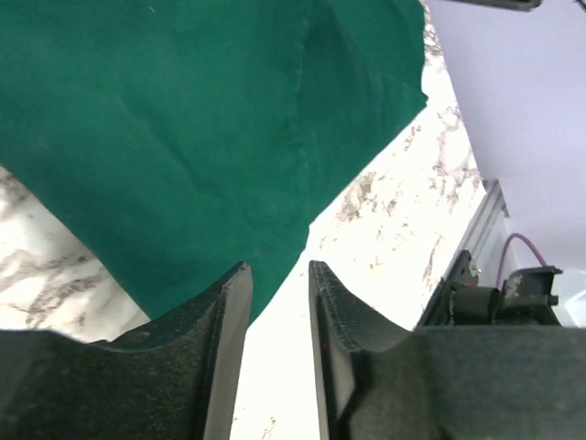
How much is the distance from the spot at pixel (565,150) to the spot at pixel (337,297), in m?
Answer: ~0.691 m
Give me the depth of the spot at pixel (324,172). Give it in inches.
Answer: ~11.6 in
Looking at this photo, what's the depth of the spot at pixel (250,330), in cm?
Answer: ~29.5 cm
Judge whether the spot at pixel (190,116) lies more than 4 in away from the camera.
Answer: Yes
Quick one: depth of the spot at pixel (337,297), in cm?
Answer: ~10.1 cm
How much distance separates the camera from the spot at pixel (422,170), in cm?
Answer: ~51.6 cm
